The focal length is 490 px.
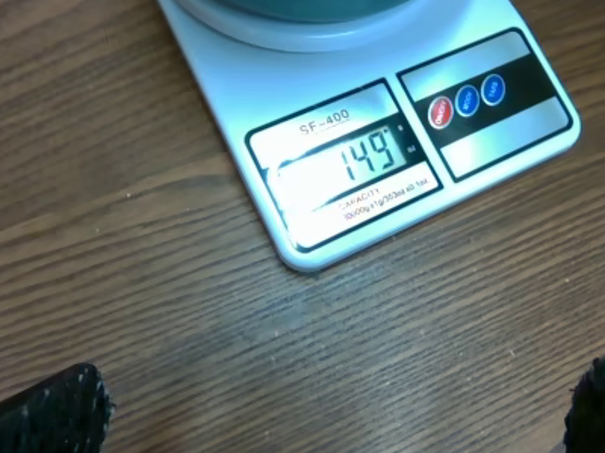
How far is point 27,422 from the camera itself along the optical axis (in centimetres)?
7.6

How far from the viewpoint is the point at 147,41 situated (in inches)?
9.60

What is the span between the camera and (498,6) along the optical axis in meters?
0.226

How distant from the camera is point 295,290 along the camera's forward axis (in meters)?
0.207

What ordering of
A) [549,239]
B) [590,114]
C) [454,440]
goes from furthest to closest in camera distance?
1. [590,114]
2. [549,239]
3. [454,440]

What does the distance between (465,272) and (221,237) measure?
0.106 m

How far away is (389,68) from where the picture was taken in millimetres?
215

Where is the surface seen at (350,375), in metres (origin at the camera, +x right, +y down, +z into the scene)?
(0.019, 0.060, 0.196)

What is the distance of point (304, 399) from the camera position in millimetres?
194

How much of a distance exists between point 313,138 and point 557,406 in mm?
150

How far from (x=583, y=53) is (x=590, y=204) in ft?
0.285

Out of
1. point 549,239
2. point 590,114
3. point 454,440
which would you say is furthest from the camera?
point 590,114

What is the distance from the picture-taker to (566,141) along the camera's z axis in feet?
0.698

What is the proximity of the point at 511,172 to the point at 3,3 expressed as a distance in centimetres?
25.5

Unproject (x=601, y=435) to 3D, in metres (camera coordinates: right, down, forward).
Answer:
(0.053, 0.037, 0.082)

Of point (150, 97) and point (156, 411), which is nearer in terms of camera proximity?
point (156, 411)

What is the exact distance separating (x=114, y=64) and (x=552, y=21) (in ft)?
0.743

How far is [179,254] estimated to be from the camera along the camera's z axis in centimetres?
21.1

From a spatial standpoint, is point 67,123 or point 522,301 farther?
point 67,123

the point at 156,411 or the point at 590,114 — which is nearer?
the point at 156,411

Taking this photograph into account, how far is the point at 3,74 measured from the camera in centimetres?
23.8

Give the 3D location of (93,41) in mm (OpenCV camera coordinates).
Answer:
(-100, -89, 244)

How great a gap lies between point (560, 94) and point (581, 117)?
27mm
